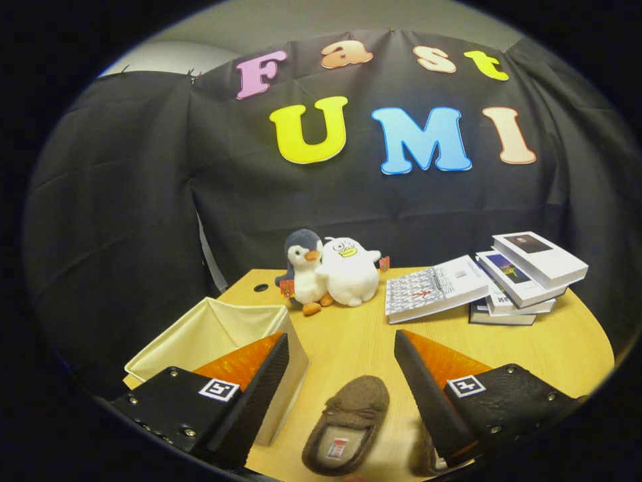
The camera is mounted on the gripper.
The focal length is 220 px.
How far from the white duck toy at <348, 271> is the round wooden table at <362, 341> (centimetres)? No need to be exact.
Answer: 20
Looking at this photo, is the penguin toy at <304, 270> farther from the camera than the round wooden table at <362, 341>? Yes or no?
Answer: yes
Guess how far the spot at <215, 315> is from the lens. Answer in centimetres. No need to be exact.
Answer: 37
From the camera's point of view, which is nearer: the white duck toy at <348, 271> or the box at <221, 328>?
Answer: box
Can you tell how much farther the camera is from the spot at <172, 158> than from the spot at <258, 330> (centimetres)? No need to be exact.
Answer: 48
does the camera sit more than 200 cm from the spot at <285, 179>
Yes or no?
Answer: no
What's the depth to the spot at <354, 102> (centimetres)? No need to be exact.
Answer: 69
